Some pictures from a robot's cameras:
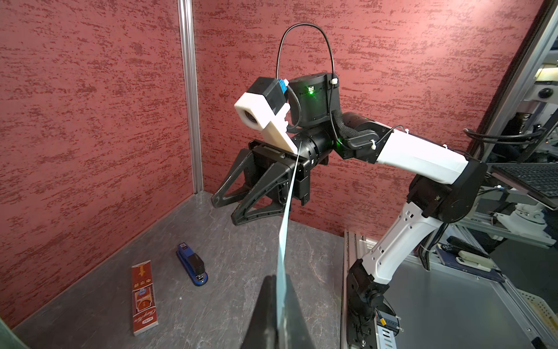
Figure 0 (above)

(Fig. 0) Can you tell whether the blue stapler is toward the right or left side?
left
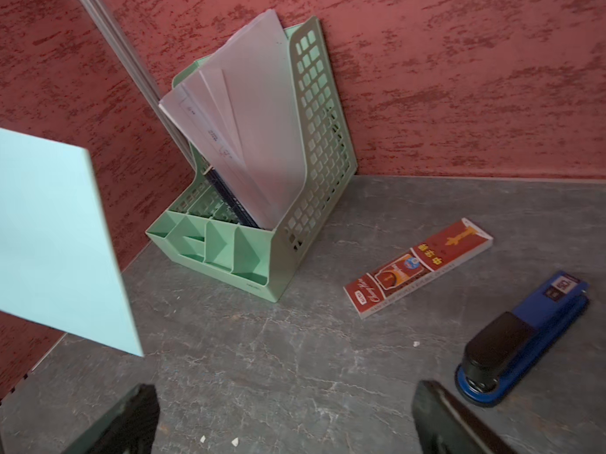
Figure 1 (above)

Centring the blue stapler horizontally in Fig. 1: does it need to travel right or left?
left
